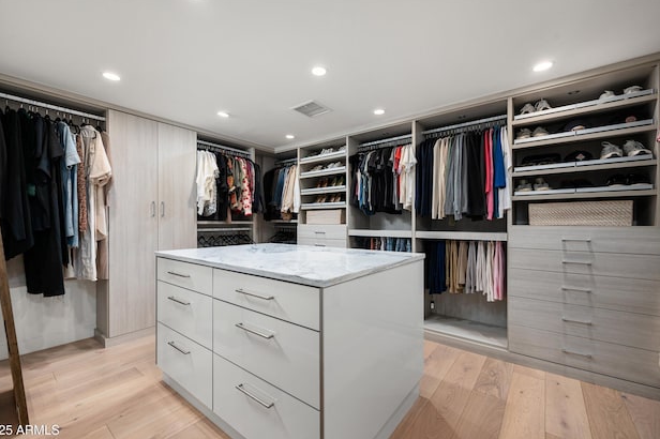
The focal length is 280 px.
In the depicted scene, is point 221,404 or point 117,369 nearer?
point 221,404

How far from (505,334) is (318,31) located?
9.68 feet

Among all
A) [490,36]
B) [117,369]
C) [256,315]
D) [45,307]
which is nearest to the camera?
[256,315]

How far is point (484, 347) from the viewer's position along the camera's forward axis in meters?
2.47

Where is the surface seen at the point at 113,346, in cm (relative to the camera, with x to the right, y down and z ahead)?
(-202, 118, 258)

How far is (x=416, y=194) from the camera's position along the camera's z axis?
297 cm

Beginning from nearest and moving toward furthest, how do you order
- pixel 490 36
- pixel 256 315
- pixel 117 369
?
pixel 256 315 → pixel 490 36 → pixel 117 369

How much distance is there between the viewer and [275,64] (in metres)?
2.03

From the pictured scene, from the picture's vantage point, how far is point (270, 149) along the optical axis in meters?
4.34

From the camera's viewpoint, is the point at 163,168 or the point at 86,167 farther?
the point at 163,168

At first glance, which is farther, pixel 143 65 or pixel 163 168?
pixel 163 168

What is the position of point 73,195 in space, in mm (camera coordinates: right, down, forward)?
(-2213, -207, 2402)

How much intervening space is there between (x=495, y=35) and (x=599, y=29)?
22.1 inches

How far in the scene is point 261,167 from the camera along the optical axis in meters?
4.56

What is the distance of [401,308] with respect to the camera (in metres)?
1.55

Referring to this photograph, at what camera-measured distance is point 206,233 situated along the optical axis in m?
3.81

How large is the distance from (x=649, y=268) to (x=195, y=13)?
317 cm

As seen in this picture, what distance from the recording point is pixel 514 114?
8.75 ft

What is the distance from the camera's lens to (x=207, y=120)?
123 inches

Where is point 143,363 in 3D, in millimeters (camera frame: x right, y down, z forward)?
(-1513, 1166, 2246)

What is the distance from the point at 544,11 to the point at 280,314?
80.7 inches

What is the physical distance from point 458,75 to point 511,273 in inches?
64.8

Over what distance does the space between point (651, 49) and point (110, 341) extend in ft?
15.5
